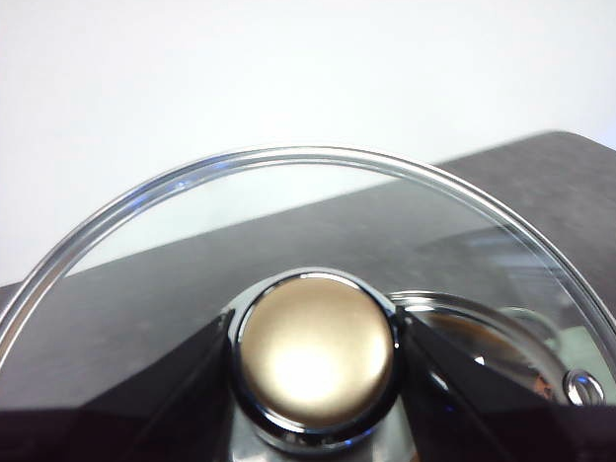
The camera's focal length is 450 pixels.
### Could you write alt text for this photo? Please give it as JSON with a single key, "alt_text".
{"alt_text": "Close-up of a clear glass lid with a round, tan-topped knob, in front of a dark surface and a pale background."}

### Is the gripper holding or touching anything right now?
Yes, it seems to be holding a glass lid by its knob.

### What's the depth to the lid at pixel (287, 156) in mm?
About 188 mm.

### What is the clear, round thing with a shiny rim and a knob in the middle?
a glass lid

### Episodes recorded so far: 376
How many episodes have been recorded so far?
376 episodes

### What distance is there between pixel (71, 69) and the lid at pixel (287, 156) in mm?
About 575 mm.

